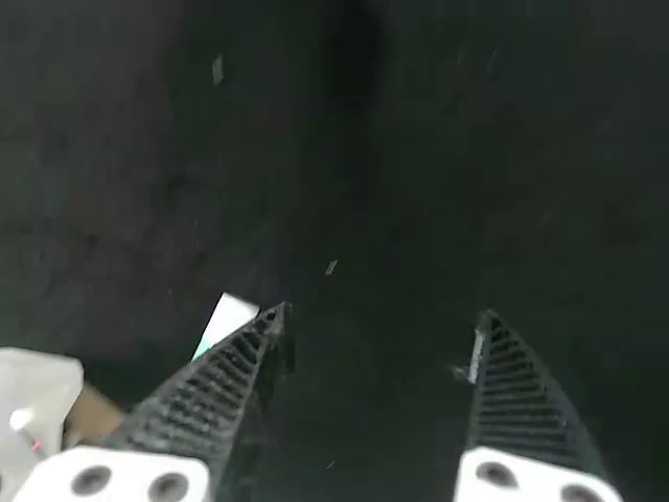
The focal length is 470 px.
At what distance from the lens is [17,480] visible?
0.806 ft

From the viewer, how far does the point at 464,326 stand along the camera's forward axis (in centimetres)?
23.4

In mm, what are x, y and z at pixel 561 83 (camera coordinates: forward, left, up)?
(245, -120, 84)

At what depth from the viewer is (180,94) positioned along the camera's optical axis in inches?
10.41

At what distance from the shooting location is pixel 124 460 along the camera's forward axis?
7.6 centimetres

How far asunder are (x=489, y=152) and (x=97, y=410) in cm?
24.4

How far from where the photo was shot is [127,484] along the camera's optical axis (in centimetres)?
7.2

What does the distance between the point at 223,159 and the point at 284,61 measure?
0.065 metres

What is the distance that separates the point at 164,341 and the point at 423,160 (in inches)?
6.53

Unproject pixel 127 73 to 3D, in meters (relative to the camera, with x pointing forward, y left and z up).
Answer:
(0.271, 0.115, 0.098)

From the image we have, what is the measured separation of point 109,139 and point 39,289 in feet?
0.299

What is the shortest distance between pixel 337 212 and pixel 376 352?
0.244ft

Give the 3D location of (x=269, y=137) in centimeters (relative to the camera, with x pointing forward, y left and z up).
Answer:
(25.6, 3.2, 5.9)

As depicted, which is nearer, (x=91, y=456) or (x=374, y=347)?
(x=91, y=456)

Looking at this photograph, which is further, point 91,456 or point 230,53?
point 230,53

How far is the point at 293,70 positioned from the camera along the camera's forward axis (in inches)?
10.29

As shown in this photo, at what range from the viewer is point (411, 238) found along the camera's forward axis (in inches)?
9.58

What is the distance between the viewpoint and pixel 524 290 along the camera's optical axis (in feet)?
0.765

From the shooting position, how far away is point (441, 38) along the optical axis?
0.843ft

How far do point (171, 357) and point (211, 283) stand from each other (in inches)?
1.69

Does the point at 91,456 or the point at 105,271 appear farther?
the point at 105,271
